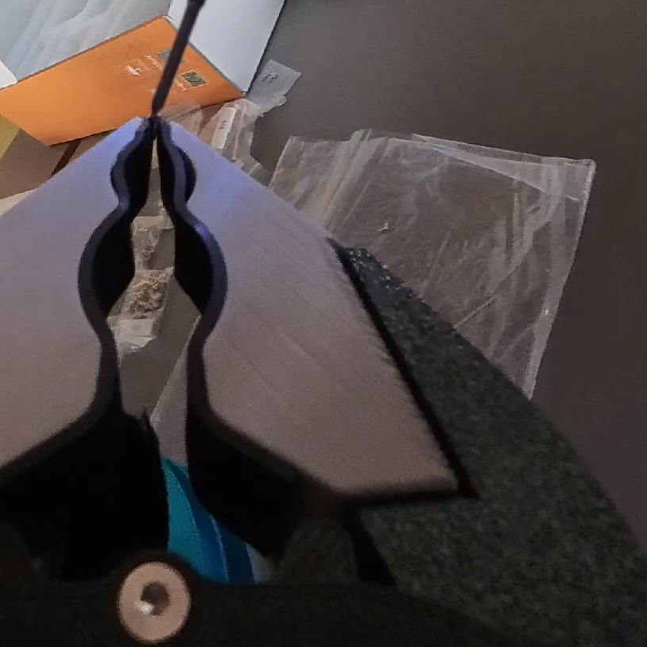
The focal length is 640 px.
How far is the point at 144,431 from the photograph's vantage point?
12.73 inches

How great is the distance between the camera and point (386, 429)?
0.077 m

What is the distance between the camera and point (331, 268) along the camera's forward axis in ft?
0.313

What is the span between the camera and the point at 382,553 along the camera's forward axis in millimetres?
68

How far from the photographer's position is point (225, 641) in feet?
0.181

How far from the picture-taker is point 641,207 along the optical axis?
26.4cm

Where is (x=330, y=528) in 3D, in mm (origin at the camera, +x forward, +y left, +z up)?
(67, 1, -18)

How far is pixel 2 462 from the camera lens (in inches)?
2.52

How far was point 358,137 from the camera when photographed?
1.135 ft

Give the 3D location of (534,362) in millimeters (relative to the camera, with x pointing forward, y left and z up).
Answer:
(262, -69, -9)

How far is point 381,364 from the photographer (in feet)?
0.276
